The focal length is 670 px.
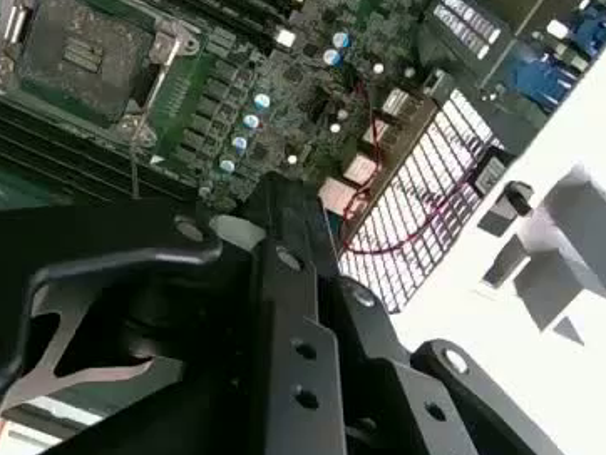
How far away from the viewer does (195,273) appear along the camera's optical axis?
10.6 cm

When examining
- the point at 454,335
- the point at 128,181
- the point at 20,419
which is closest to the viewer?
the point at 20,419

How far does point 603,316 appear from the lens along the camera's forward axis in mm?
452

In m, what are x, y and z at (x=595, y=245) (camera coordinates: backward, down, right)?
(-0.375, 0.010, 0.157)

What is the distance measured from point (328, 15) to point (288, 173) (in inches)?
3.38

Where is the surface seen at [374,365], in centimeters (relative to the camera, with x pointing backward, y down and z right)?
(-10.3, 2.1, 1.1)

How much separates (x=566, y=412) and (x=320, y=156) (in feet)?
0.943

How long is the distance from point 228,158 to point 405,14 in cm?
11.6

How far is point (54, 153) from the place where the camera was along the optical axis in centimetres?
35.7

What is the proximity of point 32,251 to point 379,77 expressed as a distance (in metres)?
0.281

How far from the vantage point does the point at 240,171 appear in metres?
0.369

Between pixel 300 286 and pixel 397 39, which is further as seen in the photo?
pixel 397 39

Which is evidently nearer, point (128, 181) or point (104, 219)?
point (104, 219)

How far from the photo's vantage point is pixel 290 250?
0.412 ft

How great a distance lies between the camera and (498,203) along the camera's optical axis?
0.218 metres

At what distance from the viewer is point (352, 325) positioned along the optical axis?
112mm

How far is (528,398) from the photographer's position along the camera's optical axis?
492 mm
